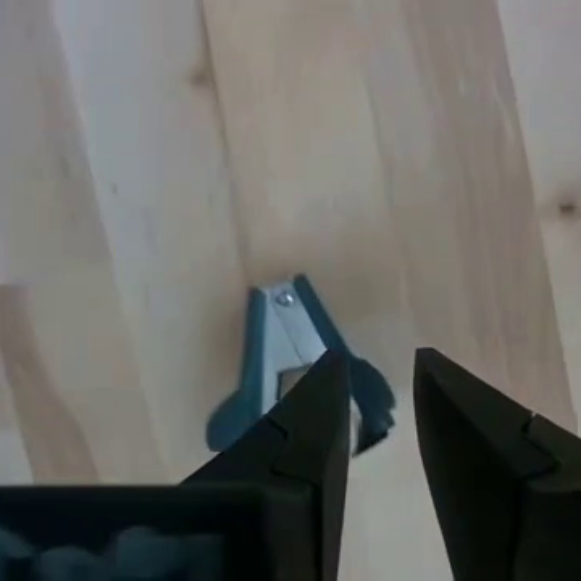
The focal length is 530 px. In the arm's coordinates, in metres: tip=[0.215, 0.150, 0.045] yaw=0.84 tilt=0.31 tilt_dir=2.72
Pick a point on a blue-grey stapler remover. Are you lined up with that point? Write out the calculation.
Blue-grey stapler remover: at (289, 328)
Spot straight below the gripper: (392, 337)
Gap right in the picture ≈ -0.029 m
Gap up in the picture ≈ 0.005 m
Picture right, in the arm's axes = (cos(yaw), sin(yaw)) = (cos(0.84), sin(0.84)) = (0.667, 0.745)
Picture up, in the arm's axes = (-sin(yaw), cos(yaw)) = (-0.745, 0.667)
Move = gap right × picture right + gap up × picture up = -0.029 × (0.667, 0.745) + 0.005 × (-0.745, 0.667) = (-0.023, -0.018) m
Target = tip + move = (0.215, 0.150) + (-0.023, -0.018) = (0.192, 0.132) m
Distance to move = √((-0.023)² + (-0.018)²) = 0.029 m
Lined up (within 0.02 m)? 0.029 ≥ 0.02, so no
